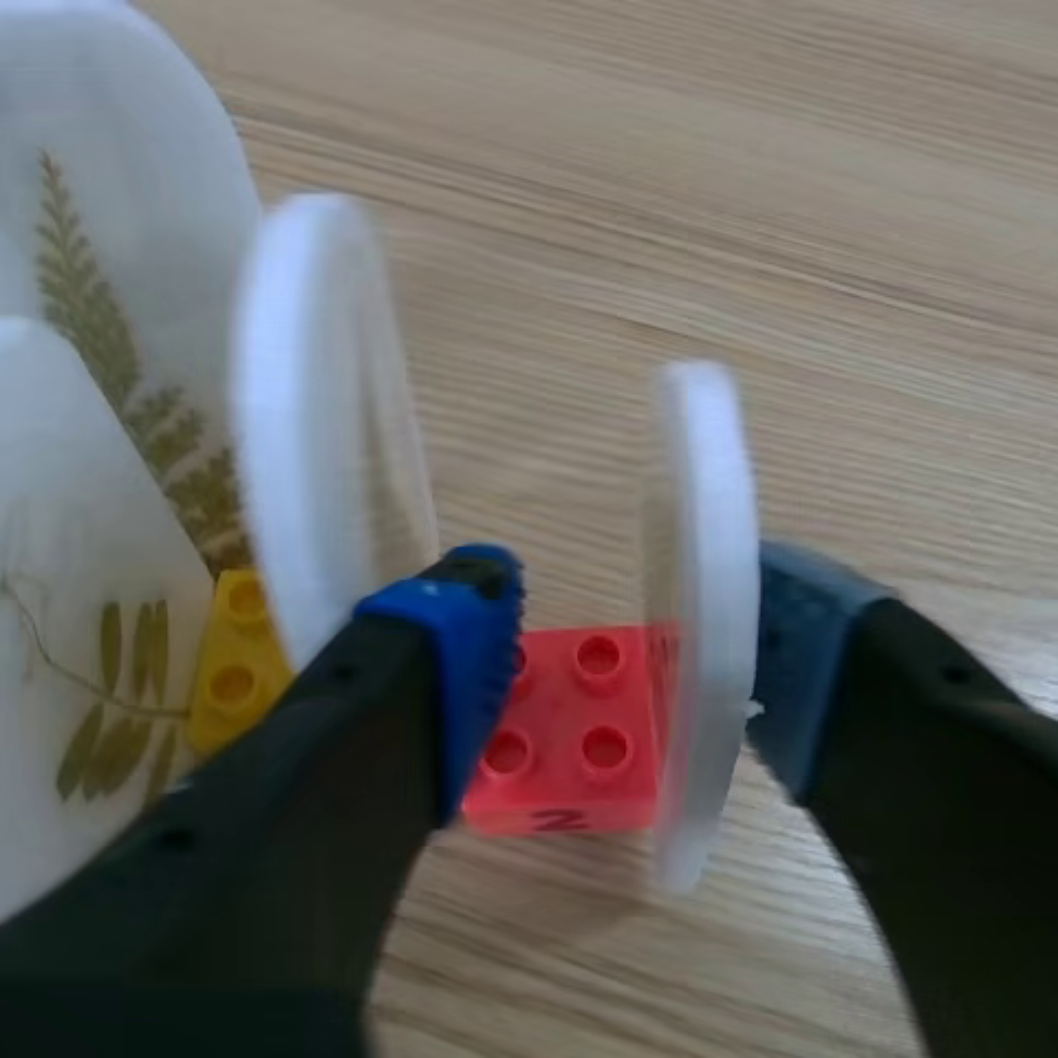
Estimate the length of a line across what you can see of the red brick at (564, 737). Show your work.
True size ≈ 3.6 cm
Edges: (564, 629), (564, 829)
Size in pixels = 829 − 629 = 200 px
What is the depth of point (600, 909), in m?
0.153
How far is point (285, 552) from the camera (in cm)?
10.4
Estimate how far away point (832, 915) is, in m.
0.155
